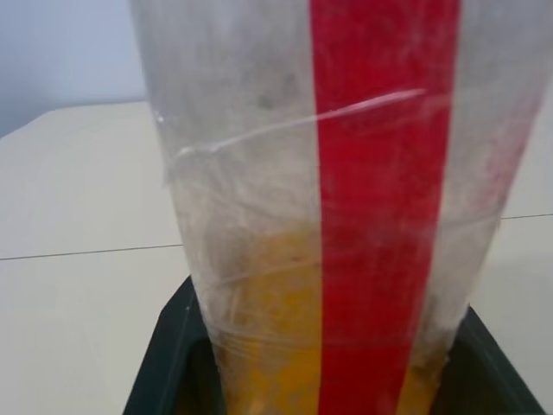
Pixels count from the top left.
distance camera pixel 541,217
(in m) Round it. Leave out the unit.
0.19
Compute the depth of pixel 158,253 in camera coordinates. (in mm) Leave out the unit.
204
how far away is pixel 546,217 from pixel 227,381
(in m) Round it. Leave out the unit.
0.20
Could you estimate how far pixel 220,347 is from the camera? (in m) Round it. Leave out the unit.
0.06
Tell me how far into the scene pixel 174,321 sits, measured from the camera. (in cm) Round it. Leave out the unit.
7
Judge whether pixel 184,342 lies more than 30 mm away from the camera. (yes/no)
Yes.
